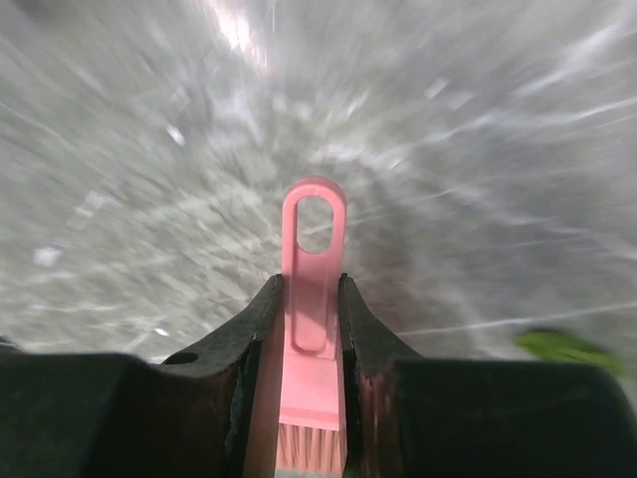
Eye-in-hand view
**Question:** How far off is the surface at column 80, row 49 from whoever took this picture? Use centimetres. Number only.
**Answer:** 17.7

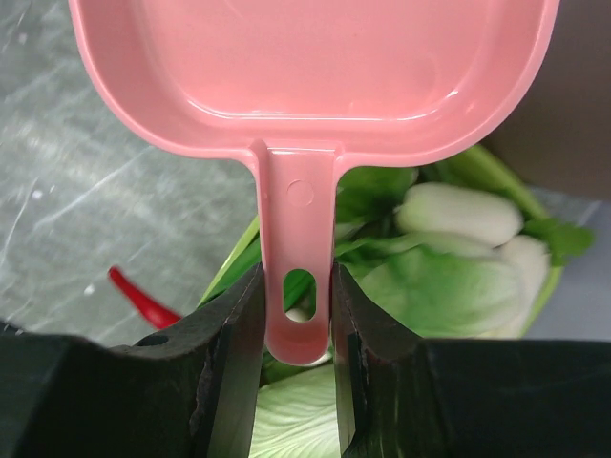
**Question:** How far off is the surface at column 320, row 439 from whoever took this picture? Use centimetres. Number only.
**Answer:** 28.6

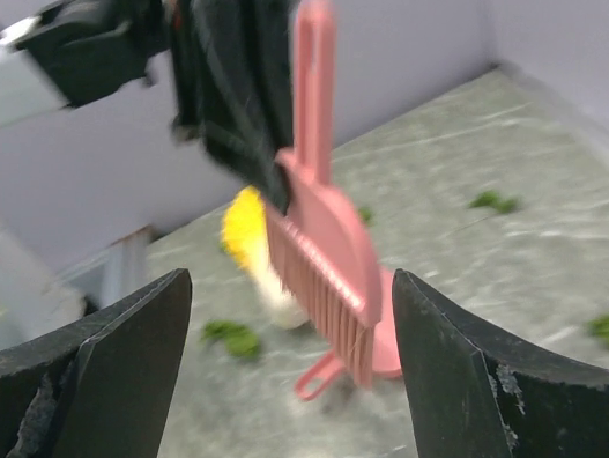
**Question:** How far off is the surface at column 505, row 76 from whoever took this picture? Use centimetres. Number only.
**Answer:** 77.7

